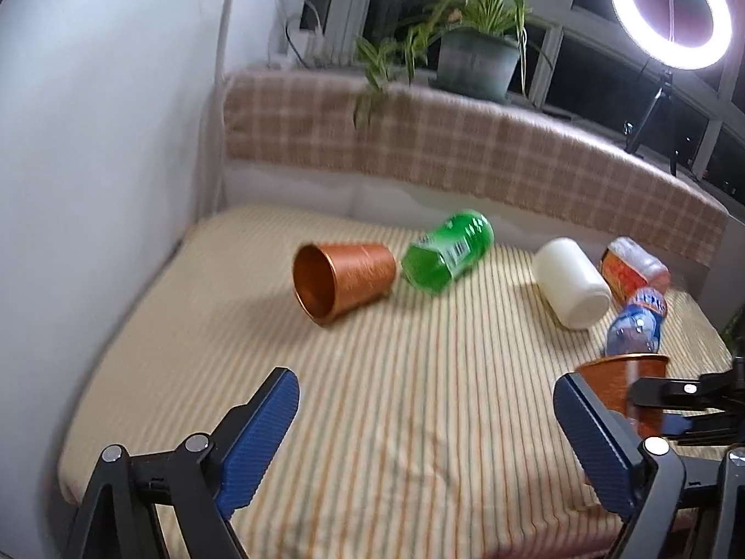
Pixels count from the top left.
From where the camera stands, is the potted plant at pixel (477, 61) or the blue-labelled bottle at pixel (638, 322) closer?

The blue-labelled bottle is closer.

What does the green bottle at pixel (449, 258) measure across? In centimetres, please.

Around 6.0 cm, I'd say.

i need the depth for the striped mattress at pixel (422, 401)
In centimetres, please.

About 26.1 cm.

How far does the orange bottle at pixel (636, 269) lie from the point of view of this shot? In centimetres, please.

Depth: 40.9 cm.

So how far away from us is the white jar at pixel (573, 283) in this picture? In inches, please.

It's roughly 13.7 in from the lens.

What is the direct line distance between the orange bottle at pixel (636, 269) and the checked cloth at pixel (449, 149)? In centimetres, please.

About 31.4 cm, straight-line.

